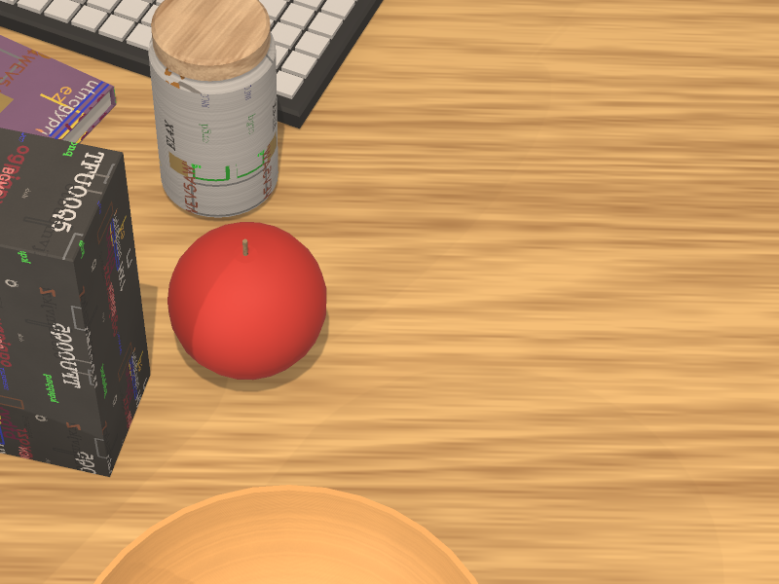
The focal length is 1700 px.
**Question:** Please compare the jar at pixel 214,104 and the point at 652,114 and say which is nearer to the camera.
**Answer:** the jar at pixel 214,104

**Question:** Please compare the point at 276,366 and the point at 55,66 and say which is nearer to the camera.
**Answer:** the point at 276,366

**Question:** Please compare the point at 295,543 and the point at 27,56 and say which is nearer to the camera.
**Answer:** the point at 295,543

**Question:** At what distance from the camera does the point at 241,560 appear? I need it in cm.
**Answer:** 81.0 centimetres

**Question:** How far away from the viewer does the point at 225,165 sit? I need it in cm.
**Answer:** 92.8 centimetres

**Question:** how far between the point at 276,366 and the jar at pixel 214,104
I need it in cm.
**Answer:** 14.2 centimetres

